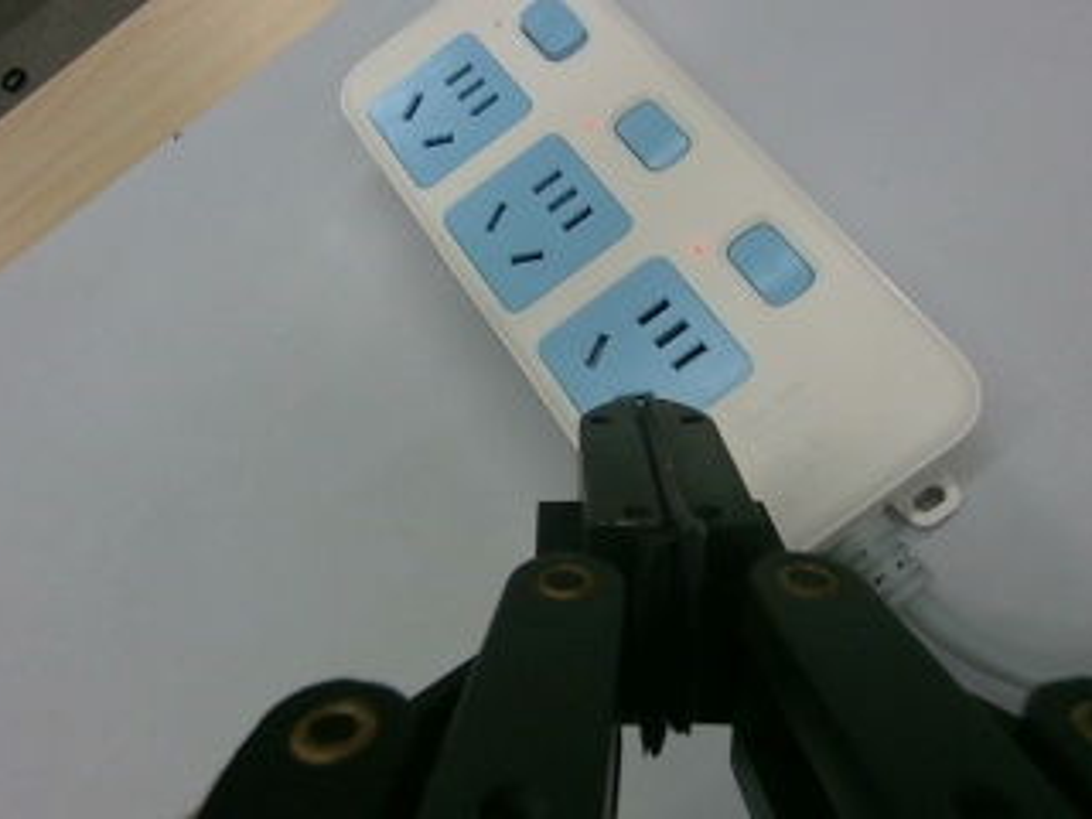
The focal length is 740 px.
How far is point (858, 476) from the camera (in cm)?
13.7
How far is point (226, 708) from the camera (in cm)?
18.8
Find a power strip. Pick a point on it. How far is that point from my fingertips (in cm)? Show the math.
Where the fingertips would meet: at (643, 459), depth ≈ 11.4 cm
Power strip: at (663, 278), depth ≈ 15.7 cm
Forward = object depth - fingertip depth = 15.7 - 11.4 = 4.3 cm
Right of the fingertips ≈ 0.8 cm
Down from the fingertips ≈ -3.5 cm
Distance = √(forward² + right² + down²) = √(4.3² + 0.8² + (-3.5)²) = 5.6 cm
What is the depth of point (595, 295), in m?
0.160
